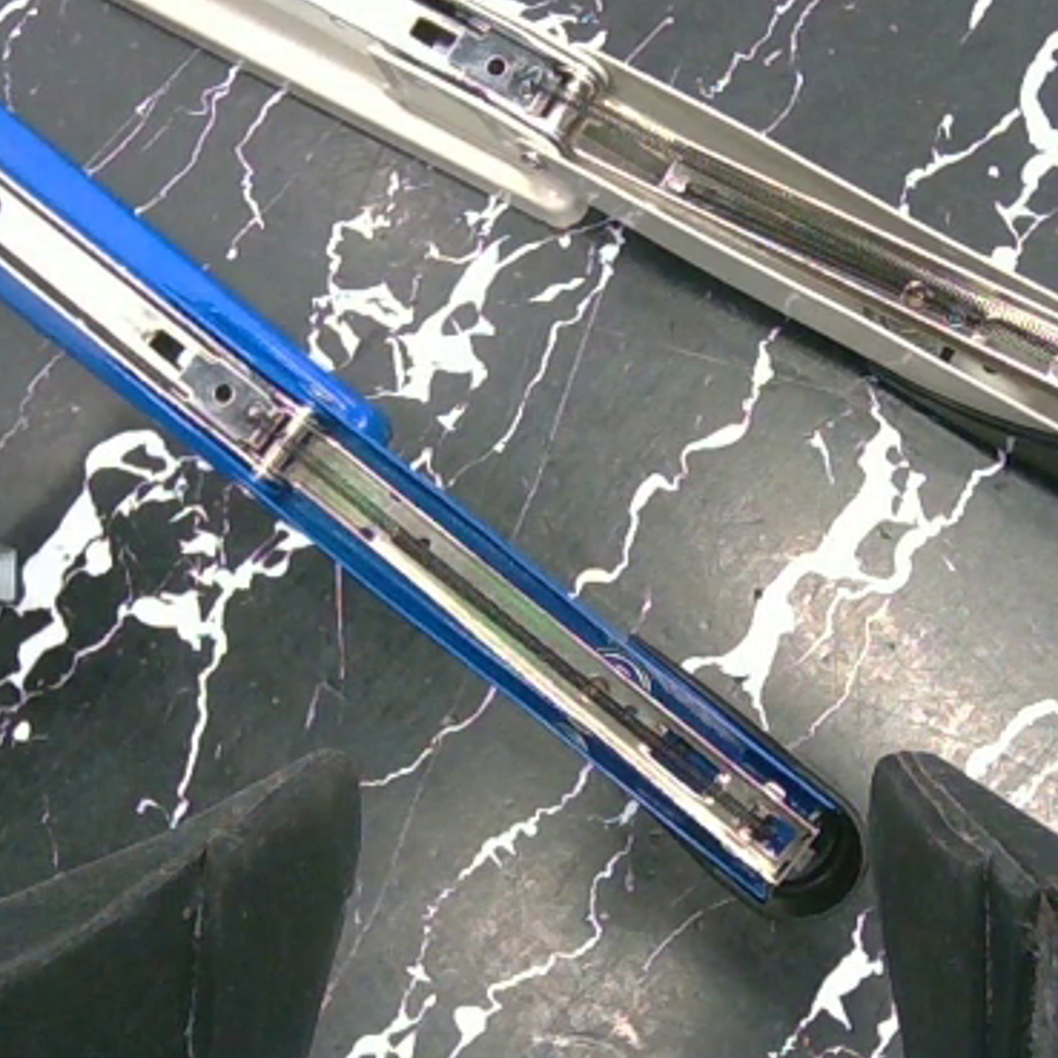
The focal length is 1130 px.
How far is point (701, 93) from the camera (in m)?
0.251
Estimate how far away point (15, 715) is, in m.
0.257
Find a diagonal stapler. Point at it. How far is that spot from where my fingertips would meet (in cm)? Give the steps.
Where the fingertips would meet: pixel (614, 771), depth ≈ 14.9 cm
Diagonal stapler: pixel (549, 124), depth ≈ 22.8 cm
Ahead = object depth - fingertip depth = 22.8 - 14.9 = 7.9 cm
Right of the fingertips ≈ -1.8 cm
Down from the fingertips ≈ -12.2 cm
Straight-line distance = √(ahead² + right² + down²) = √(7.9² + (-1.8)² + (-12.2)²) = 14.6 cm
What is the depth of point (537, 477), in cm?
24.8
